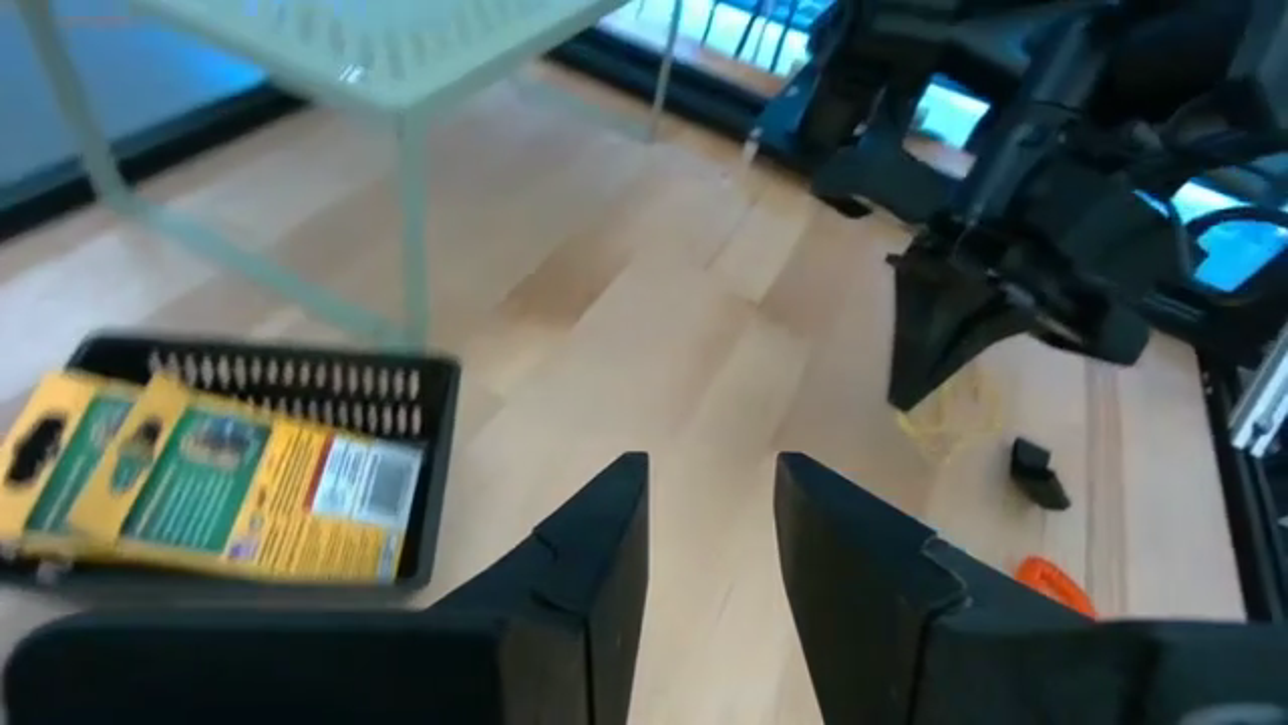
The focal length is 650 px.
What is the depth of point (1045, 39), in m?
0.307
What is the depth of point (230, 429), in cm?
27.2
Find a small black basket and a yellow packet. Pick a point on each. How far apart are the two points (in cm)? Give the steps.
Small black basket: pixel (377, 393), depth ≈ 30.6 cm
Yellow packet: pixel (238, 492), depth ≈ 26.0 cm
Gap in the image plane ≈ 5.3 cm
Depth gap = 30.6 - 26.0 = 4.6 cm
Total distance = √(gap in the image plane² + depth gap²) = √(5.3² + 4.6²) = 7.0 cm
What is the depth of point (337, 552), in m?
0.266
